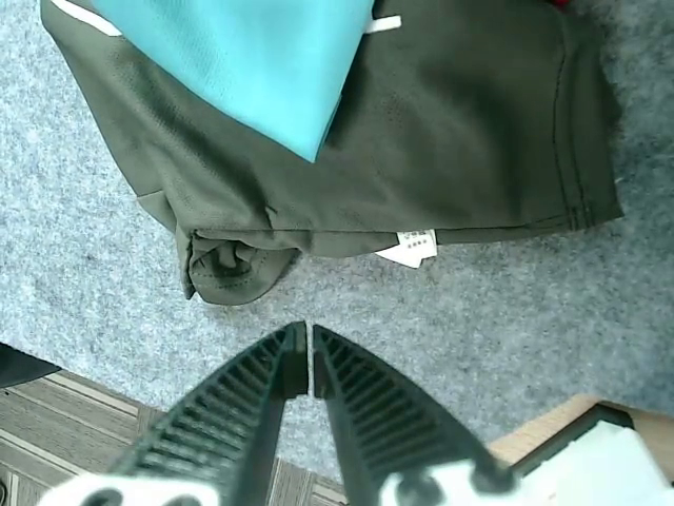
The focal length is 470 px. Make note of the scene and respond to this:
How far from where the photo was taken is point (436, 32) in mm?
139

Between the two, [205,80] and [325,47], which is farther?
[205,80]

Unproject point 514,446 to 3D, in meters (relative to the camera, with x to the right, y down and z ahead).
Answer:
(0.086, 0.092, 0.228)

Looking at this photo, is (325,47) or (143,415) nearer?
(325,47)

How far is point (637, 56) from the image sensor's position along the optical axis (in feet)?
0.616

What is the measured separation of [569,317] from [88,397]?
128.1 cm

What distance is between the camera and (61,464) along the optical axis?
1.276m

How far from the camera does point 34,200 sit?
0.286 meters

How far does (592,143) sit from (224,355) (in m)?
0.204

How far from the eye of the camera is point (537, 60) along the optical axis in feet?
0.513

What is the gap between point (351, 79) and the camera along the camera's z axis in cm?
15.5

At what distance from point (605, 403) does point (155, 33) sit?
0.234 m

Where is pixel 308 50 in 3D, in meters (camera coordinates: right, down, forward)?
(-0.008, -0.060, 0.141)

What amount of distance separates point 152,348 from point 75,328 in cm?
5.5

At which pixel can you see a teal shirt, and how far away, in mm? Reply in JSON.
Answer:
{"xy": [243, 54], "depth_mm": 154}

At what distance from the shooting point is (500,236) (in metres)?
0.198

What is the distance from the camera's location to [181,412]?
0.093m

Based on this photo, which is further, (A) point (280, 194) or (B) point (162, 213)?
(B) point (162, 213)

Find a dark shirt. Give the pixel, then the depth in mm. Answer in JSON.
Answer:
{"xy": [453, 158], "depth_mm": 172}
